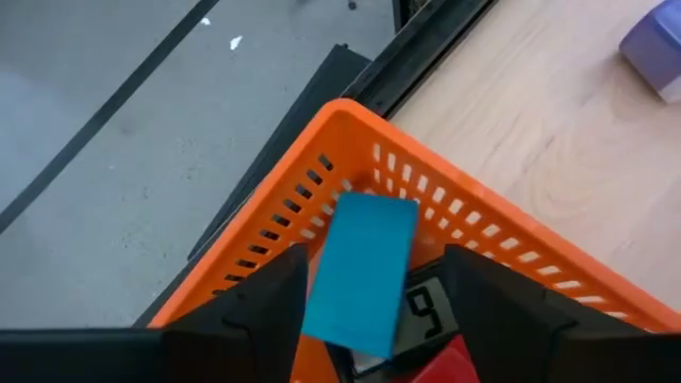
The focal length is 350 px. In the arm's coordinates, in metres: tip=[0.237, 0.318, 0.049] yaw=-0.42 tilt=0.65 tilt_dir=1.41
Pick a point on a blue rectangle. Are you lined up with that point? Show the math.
Blue rectangle: at (355, 296)
Where the gripper would land, going straight down: (381, 261)
Error right in the image ~ -0.010 m
Error up in the image ~ -0.012 m
Image right, in the arm's axes = (cos(yaw), sin(yaw)) = (cos(-0.42), sin(-0.42)) = (0.913, -0.408)
Image up, in the arm's axes = (-sin(yaw), cos(yaw)) = (0.408, 0.913)
Move = error right * image right + error up * image up = -0.010 * (0.913, -0.408) + (-0.012) * (0.408, 0.913) = (-0.014, -0.007) m
Target = tip + move = (0.237, 0.318) + (-0.014, -0.007) = (0.223, 0.311) m
Length of the move = sqrt((-0.014)**2 + (-0.007)**2) = 0.016 m
Lined up (within 0.02 m)? 0.016 < 0.02, so yes
